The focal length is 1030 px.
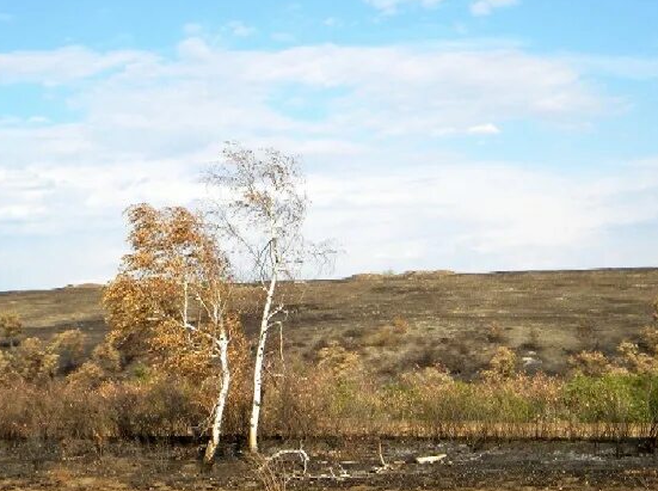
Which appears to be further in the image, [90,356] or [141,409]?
[90,356]

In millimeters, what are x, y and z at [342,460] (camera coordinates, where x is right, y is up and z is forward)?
(333, -5454, 26009)

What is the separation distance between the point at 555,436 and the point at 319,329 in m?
30.6

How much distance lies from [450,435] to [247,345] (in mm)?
6591

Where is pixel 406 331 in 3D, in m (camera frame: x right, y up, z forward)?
(4.20, -4.66, 55.61)

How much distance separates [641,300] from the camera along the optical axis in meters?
66.0

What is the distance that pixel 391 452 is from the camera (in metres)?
27.7

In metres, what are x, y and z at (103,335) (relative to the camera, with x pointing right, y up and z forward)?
(-13.35, -5.31, 61.17)

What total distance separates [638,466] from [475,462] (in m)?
3.90

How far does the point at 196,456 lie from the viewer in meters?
27.9

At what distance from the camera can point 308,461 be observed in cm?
2590

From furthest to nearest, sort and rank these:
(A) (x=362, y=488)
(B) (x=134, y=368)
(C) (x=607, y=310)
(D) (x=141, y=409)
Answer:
1. (C) (x=607, y=310)
2. (B) (x=134, y=368)
3. (D) (x=141, y=409)
4. (A) (x=362, y=488)

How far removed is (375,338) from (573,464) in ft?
98.2

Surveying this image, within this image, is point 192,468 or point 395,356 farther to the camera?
point 395,356

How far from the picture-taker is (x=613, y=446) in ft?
89.7

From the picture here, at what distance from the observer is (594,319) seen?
5861 cm

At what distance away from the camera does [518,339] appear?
173 ft

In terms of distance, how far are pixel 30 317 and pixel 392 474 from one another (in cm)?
5593

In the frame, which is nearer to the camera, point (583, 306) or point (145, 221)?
point (145, 221)

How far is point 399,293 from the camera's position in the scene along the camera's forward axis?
77281 millimetres

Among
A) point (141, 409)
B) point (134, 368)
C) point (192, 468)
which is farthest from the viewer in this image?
point (134, 368)

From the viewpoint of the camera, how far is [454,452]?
27381 mm

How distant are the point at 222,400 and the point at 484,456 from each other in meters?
7.03
